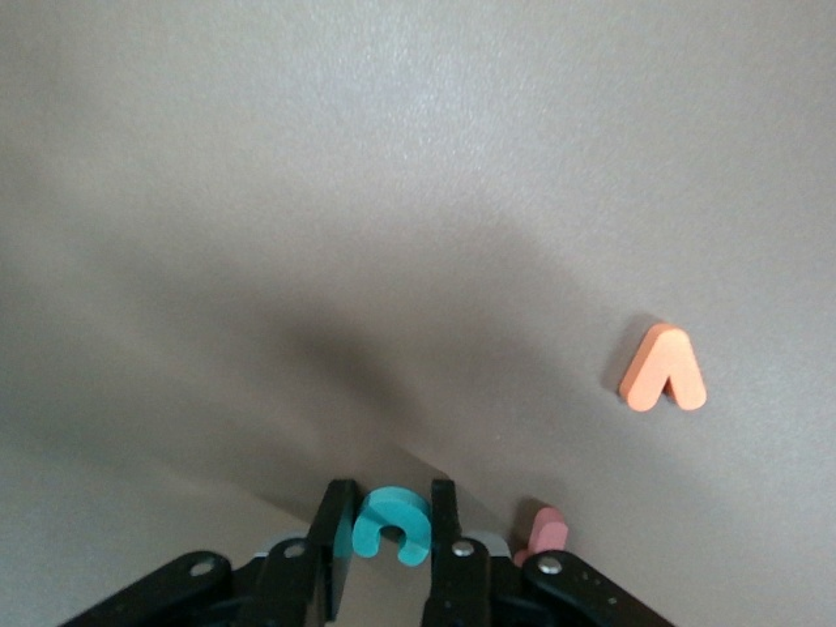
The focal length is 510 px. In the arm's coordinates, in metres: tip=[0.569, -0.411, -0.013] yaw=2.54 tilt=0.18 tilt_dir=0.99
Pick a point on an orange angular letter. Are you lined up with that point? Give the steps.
Orange angular letter: at (662, 366)
Where the gripper would land: (390, 510)
Offset right in the image ≈ 0.079 m
Offset up in the image ≈ 0.053 m
Image right, in the arm's axes = (cos(yaw), sin(yaw)) = (cos(2.54), sin(2.54)) = (-0.824, 0.566)
Image up, in the arm's axes = (-sin(yaw), cos(yaw)) = (-0.566, -0.824)
Move = offset right · image right + offset up · image up = 0.079 · (-0.824, 0.566) + 0.053 · (-0.566, -0.824) = (-0.095, 0.001) m
New position = tip + move = (0.569, -0.411) + (-0.095, 0.001) = (0.474, -0.410) m
Distance to move = √((-0.095)² + 0.001²) = 0.095 m
Lined up (within 0.02 m)? 0.095 ≥ 0.02, so no
